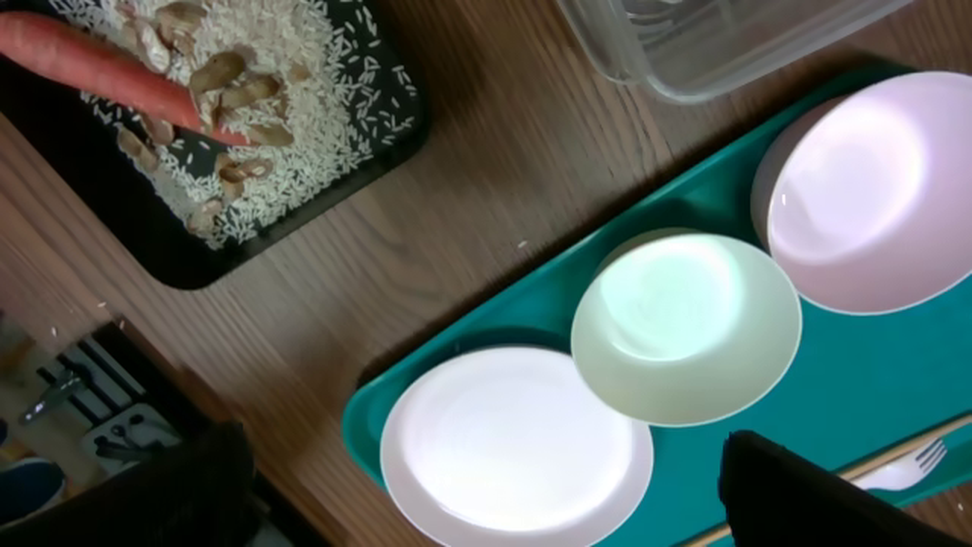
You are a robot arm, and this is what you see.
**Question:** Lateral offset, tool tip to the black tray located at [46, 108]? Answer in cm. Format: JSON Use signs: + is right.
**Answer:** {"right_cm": -24.6}

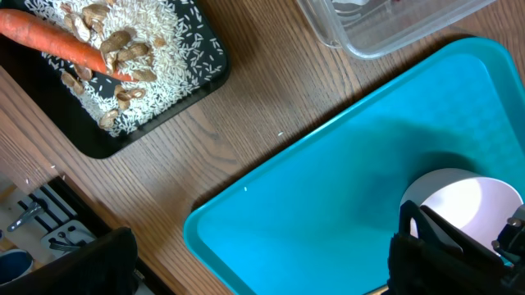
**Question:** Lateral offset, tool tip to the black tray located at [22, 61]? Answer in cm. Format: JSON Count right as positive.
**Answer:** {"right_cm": -24.9}

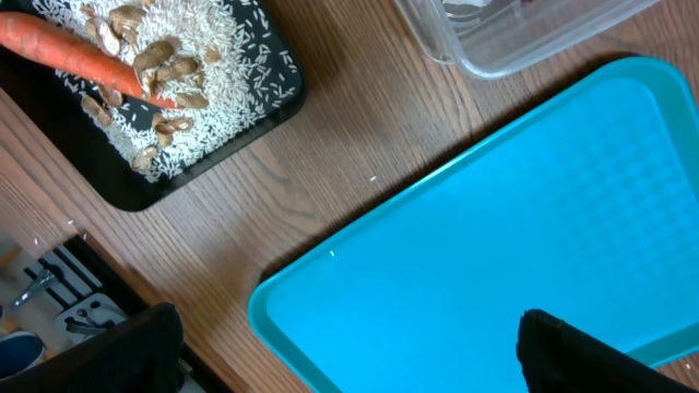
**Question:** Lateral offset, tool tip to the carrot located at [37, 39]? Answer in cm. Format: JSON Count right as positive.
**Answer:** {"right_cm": -21.8}

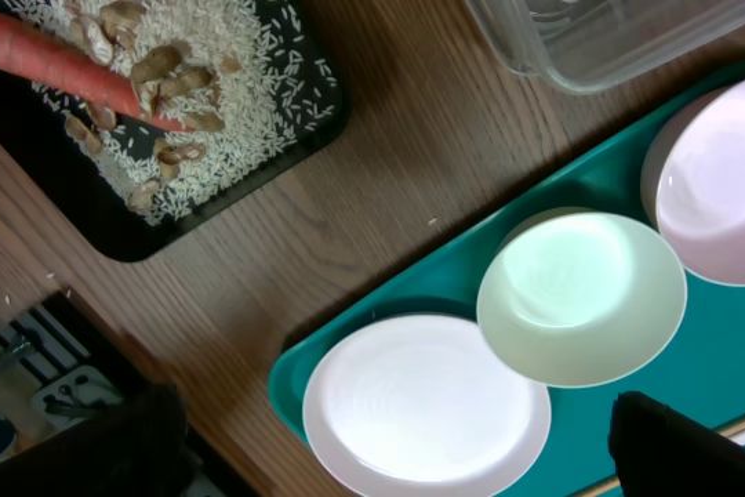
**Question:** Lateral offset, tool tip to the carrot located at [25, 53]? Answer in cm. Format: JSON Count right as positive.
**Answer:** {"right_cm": -21.1}

